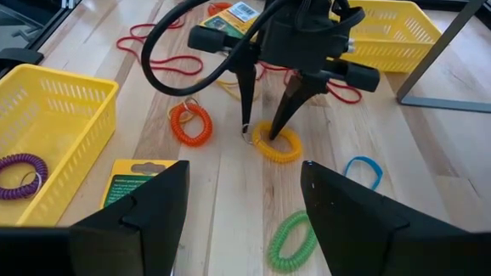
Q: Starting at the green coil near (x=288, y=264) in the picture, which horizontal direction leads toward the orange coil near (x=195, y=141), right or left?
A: left
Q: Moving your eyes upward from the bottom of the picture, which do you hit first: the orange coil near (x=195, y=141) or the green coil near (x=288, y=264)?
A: the green coil
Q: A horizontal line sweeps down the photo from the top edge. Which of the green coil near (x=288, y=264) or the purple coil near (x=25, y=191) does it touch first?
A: the purple coil
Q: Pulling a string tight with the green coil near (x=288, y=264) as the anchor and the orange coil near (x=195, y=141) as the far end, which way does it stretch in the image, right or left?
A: left
